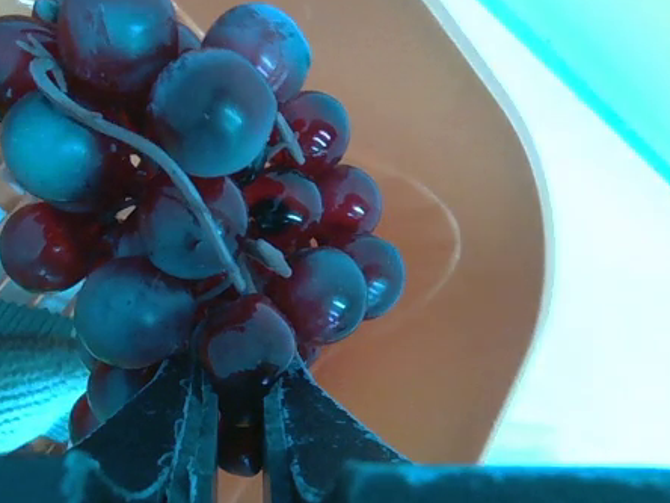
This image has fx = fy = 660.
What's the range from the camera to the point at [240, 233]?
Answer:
12.3 centimetres
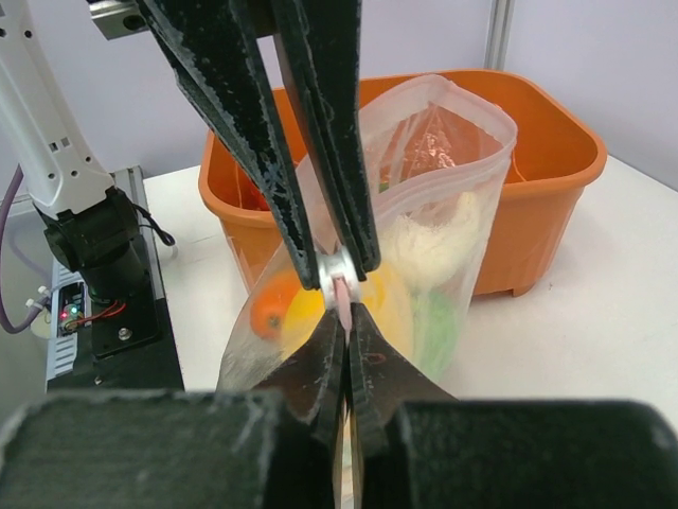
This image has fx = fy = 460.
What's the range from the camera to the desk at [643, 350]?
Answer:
44.2 centimetres
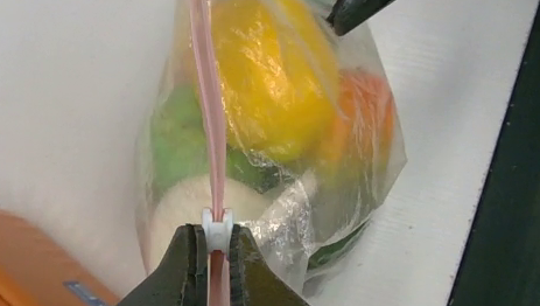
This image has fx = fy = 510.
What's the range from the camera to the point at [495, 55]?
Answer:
42.3 centimetres
